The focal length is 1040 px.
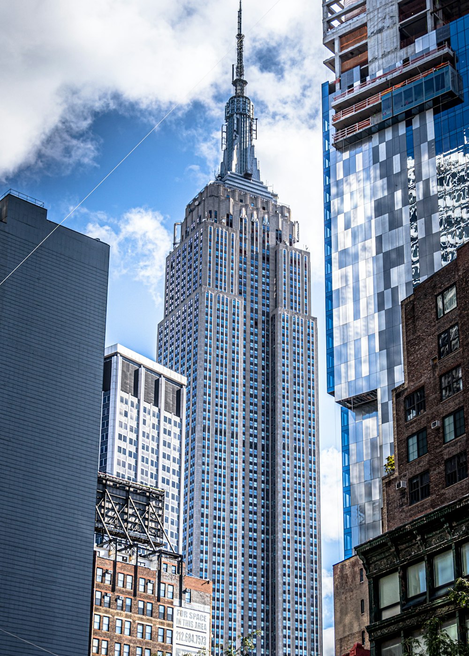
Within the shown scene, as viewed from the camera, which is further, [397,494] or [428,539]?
[397,494]

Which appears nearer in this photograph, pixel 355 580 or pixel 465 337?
pixel 465 337

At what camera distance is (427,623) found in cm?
4419

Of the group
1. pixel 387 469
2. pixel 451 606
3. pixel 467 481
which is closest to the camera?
pixel 451 606

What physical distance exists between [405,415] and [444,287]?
887 centimetres

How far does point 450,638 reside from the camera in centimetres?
4772

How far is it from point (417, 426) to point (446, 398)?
3517mm

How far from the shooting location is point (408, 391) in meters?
68.1

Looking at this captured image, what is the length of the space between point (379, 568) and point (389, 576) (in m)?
0.85

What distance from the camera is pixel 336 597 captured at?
7981 cm

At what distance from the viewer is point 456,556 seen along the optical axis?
5194cm

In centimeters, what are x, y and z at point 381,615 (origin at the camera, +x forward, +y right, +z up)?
(5766, 814, -1595)

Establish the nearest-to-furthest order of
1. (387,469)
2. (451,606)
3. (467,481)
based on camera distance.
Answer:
1. (451,606)
2. (467,481)
3. (387,469)

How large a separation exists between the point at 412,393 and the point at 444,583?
17.1 m

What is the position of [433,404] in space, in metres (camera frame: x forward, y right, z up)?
(65.25, 12.51, -4.82)

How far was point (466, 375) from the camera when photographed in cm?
6191

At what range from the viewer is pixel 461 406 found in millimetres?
62438

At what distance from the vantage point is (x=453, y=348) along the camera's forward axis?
6425cm

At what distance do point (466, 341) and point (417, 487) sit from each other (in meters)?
10.4

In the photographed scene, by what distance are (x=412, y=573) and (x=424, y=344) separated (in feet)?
55.7

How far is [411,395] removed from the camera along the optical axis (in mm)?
67875

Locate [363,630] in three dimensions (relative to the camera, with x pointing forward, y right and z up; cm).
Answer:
(7612, 944, -2219)

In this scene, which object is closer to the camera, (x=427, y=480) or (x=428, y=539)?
(x=428, y=539)
